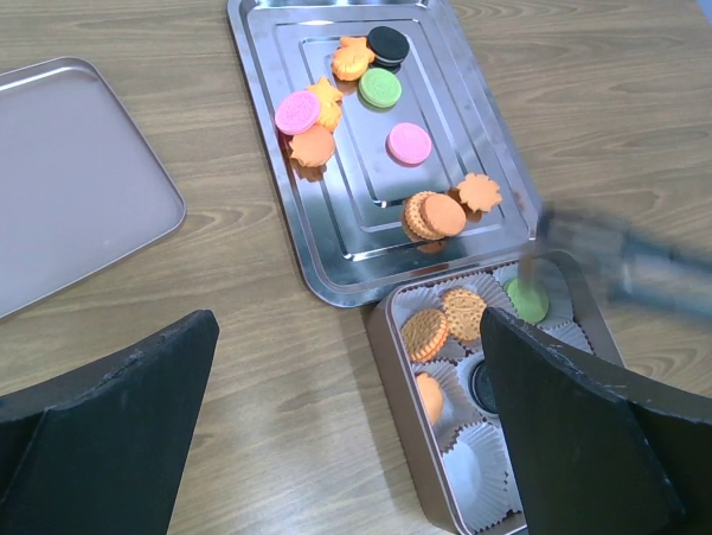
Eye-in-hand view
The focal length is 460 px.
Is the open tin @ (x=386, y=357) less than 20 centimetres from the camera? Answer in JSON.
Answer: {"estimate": false}
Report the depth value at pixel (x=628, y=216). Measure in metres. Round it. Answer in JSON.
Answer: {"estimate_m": 0.52}
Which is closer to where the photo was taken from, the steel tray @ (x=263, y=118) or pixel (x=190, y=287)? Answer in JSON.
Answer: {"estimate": "pixel (x=190, y=287)"}
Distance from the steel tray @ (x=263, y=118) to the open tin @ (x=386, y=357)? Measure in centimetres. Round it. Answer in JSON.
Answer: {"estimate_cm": 24}
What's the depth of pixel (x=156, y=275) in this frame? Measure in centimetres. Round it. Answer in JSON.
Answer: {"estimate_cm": 36}
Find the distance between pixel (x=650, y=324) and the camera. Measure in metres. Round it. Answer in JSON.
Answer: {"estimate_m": 0.48}
